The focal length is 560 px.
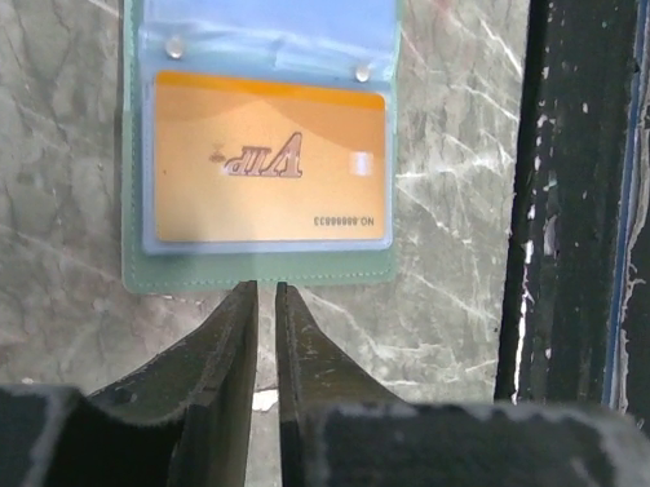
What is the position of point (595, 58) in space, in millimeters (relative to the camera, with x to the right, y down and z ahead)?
(130, -89, 274)

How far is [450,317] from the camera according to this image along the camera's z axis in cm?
24.5

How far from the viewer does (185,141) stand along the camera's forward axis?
0.17m

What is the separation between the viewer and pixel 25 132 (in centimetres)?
16.4

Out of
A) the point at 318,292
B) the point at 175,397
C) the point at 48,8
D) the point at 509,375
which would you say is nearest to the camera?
the point at 175,397

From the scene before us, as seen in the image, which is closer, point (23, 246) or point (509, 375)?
point (23, 246)

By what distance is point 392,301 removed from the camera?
0.757 ft

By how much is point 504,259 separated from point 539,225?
2.5 centimetres

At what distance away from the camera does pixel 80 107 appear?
0.561 ft

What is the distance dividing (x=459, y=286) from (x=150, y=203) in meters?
0.14

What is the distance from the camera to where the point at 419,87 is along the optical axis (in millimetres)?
230

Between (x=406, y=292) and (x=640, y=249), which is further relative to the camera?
(x=640, y=249)

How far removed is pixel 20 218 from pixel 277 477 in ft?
0.43

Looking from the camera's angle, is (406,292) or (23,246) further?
(406,292)

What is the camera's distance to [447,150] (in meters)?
0.24

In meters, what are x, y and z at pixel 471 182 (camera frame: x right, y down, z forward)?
(0.063, -0.026, 0.245)

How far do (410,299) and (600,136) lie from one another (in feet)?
0.43

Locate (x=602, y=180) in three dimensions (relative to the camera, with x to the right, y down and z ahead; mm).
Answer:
(137, -31, 283)

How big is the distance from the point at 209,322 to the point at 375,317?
12.6cm

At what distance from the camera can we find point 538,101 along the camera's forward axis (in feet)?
0.85

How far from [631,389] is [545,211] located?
10.9 cm

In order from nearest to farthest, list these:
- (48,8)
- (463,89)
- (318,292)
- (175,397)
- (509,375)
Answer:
(175,397) → (48,8) → (318,292) → (463,89) → (509,375)

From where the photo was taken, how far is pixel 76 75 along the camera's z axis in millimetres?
170
